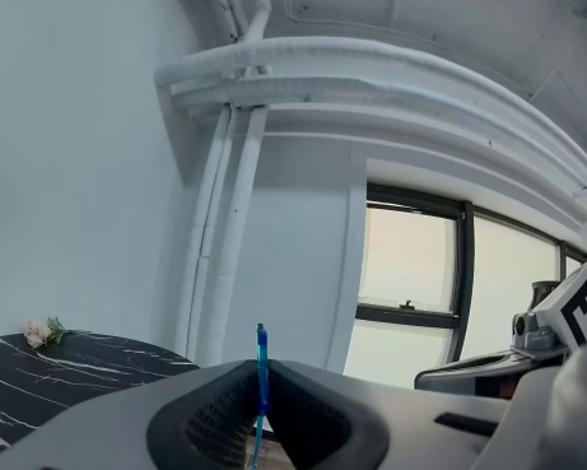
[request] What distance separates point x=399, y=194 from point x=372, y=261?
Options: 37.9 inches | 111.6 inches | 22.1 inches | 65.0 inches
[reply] 22.1 inches
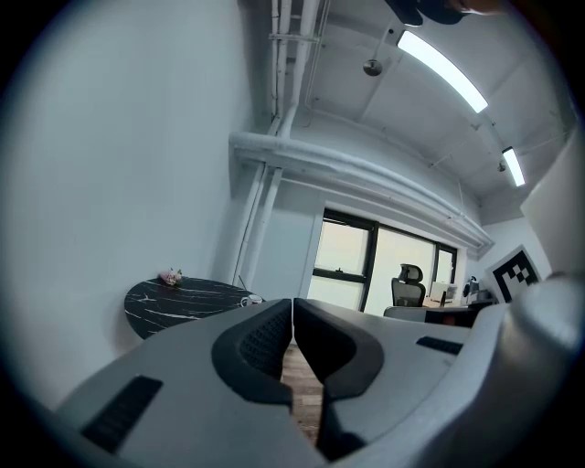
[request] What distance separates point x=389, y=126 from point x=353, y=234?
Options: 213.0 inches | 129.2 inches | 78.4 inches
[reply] 78.4 inches
